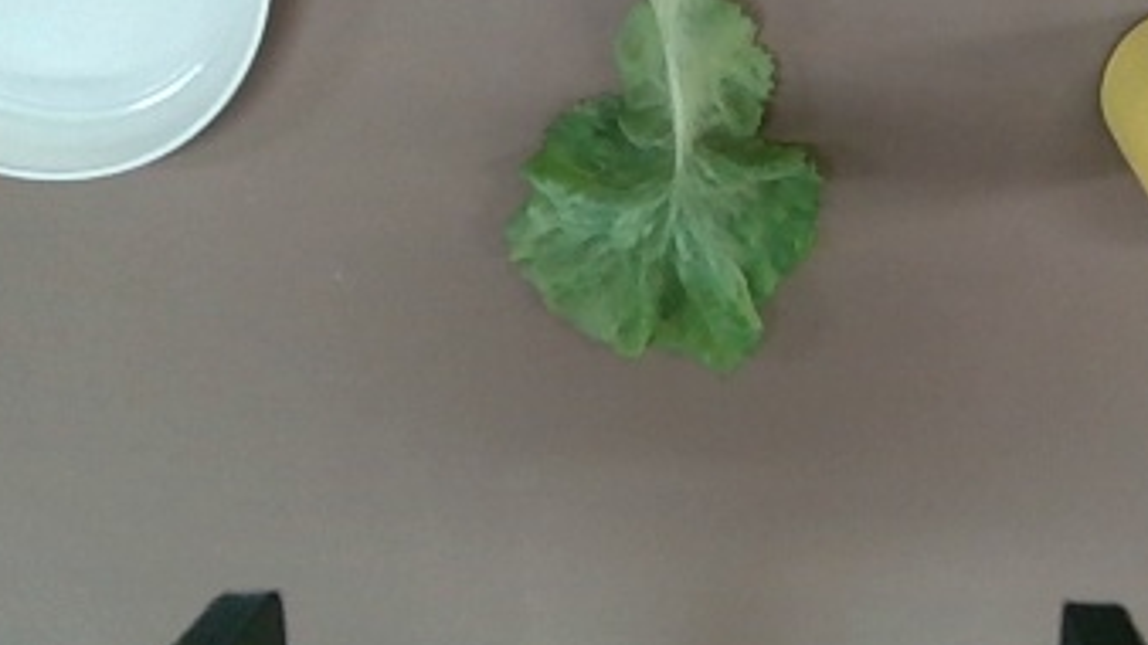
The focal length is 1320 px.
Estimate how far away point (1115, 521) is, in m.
0.583
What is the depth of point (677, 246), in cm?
51.6
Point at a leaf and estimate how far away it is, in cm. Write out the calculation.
Pixel: (664, 222)
Endpoints: (568, 110), (802, 255)
Size in the image = √((802 − 568)² + (255 − 110)²) = 275 px
Real size ≈ 10.9 cm
Depth = focal length × real size ÷ size in the image = 1320 × 10.9 ÷ 275 = 52.3 cm
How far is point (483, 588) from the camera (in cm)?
60.9
